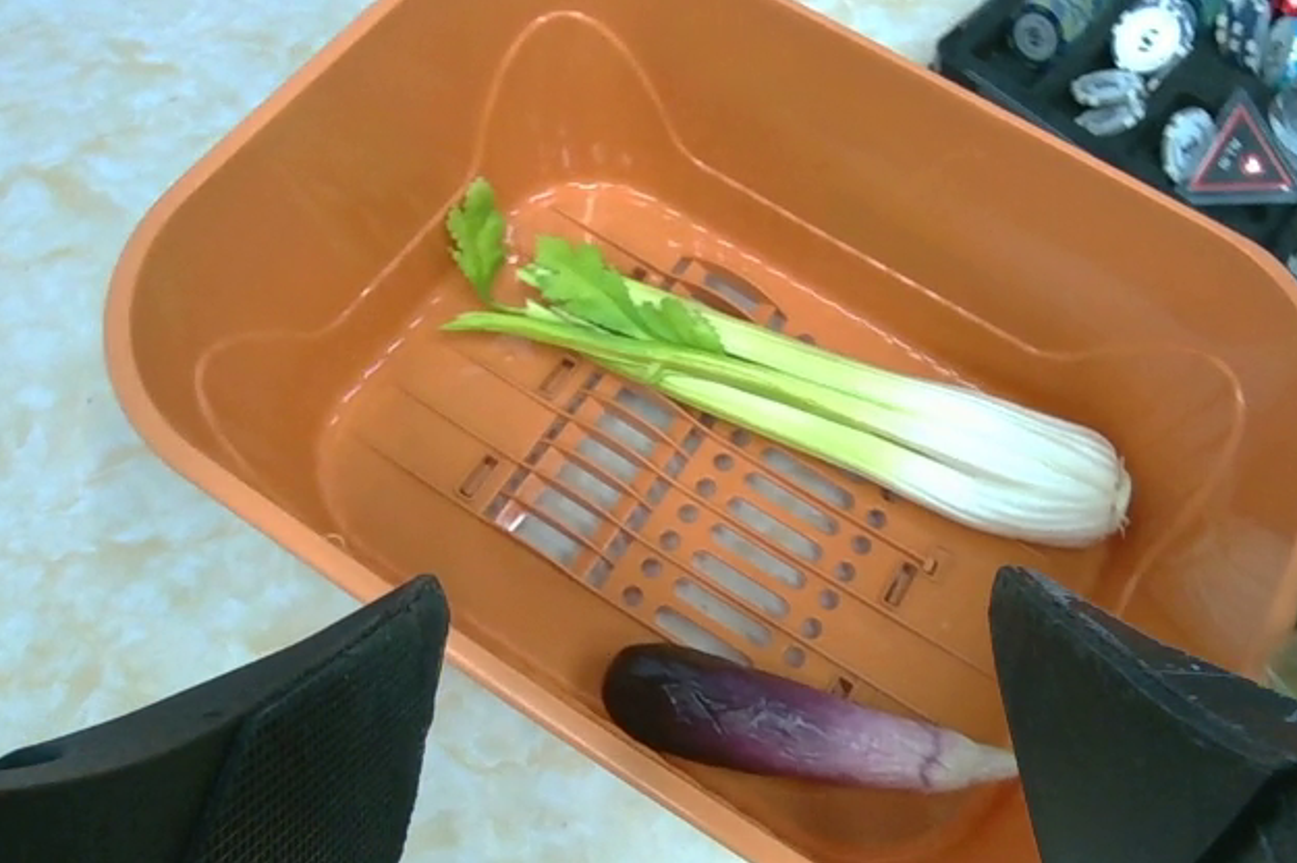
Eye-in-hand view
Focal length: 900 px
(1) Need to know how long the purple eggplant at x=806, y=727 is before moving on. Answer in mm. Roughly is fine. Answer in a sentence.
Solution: A ruler laid along the purple eggplant at x=806, y=727 would read about 152 mm.
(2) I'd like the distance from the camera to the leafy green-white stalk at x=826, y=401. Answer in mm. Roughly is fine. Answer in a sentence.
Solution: Looking through the camera, the leafy green-white stalk at x=826, y=401 is about 413 mm away.
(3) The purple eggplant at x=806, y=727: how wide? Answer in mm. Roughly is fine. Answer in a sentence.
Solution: The purple eggplant at x=806, y=727 is approximately 36 mm in width.
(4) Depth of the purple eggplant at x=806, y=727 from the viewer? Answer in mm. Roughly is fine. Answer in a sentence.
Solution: The purple eggplant at x=806, y=727 is at a depth of 358 mm.
